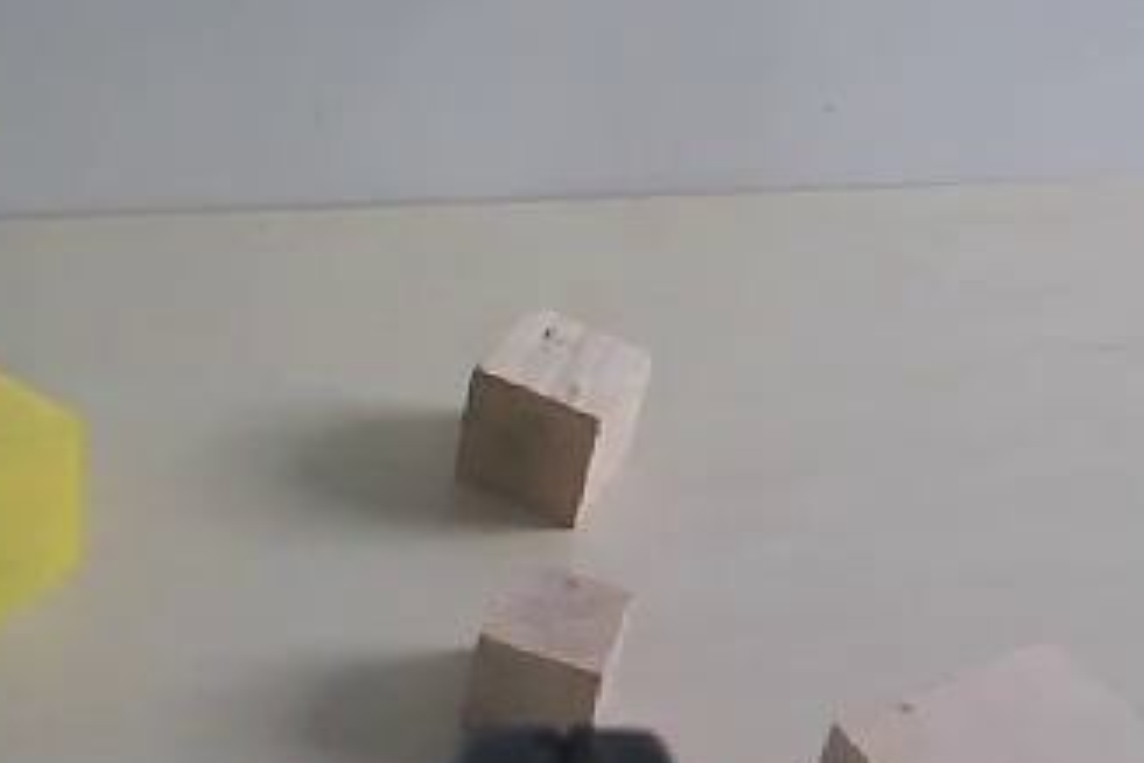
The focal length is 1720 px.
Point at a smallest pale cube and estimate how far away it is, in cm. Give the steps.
Location: (547, 649)
Edges: (476, 638), (605, 671)
Apparent size = sqrt((605 - 476)^2 + (671 - 638)^2) = 133 px
Actual size ≈ 3.8 cm
Depth = focal length * actual size / apparent size = 1720 * 3.8 / 133 = 49.1 cm
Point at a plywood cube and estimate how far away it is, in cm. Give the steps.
Location: (554, 404)
Edges: (514, 498), (586, 327)
Apparent size = sqrt((586 - 514)^2 + (498 - 327)^2) = 186 px
Actual size ≈ 6.5 cm
Depth = focal length * actual size / apparent size = 1720 * 6.5 / 186 = 60.1 cm
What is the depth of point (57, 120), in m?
0.67
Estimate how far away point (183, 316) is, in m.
0.66
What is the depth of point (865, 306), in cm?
75.2
